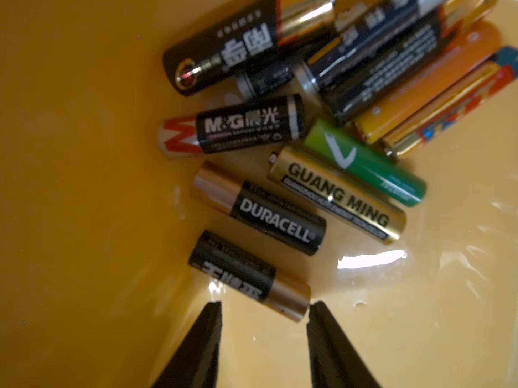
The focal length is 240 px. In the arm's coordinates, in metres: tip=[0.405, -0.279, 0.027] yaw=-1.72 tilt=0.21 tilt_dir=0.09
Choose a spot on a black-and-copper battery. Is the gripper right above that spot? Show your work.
Black-and-copper battery: pixel (249, 275)
Going straight down, the gripper lands at: (266, 311)
Offset right in the picture ≈ -0.007 m
Offset up in the picture ≈ 0.017 m
Picture right, in the arm's axes = (cos(yaw), sin(yaw)) = (cos(-1.72), sin(-1.72)) = (-0.149, -0.989)
Picture up, in the arm's axes = (-sin(yaw), cos(yaw)) = (0.989, -0.149)
Move = offset right · picture right + offset up · picture up = -0.007 · (-0.149, -0.989) + 0.017 · (0.989, -0.149) = (0.018, 0.004) m
New position = tip + move = (0.405, -0.279) + (0.018, 0.004) = (0.423, -0.275) m
Distance to move = √(0.018² + 0.004²) = 0.018 m
Lined up (within 0.02 m)? 0.018 < 0.02, so yes
